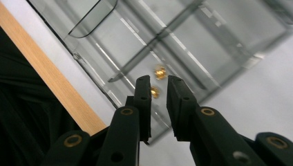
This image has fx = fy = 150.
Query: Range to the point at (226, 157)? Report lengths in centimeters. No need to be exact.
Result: 4
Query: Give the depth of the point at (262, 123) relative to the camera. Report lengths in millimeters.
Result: 138
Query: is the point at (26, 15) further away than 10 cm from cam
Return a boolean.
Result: True
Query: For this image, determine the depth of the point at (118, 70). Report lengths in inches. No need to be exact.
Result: 6
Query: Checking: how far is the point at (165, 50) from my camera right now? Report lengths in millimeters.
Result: 148
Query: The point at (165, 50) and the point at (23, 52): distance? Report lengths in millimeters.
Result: 192
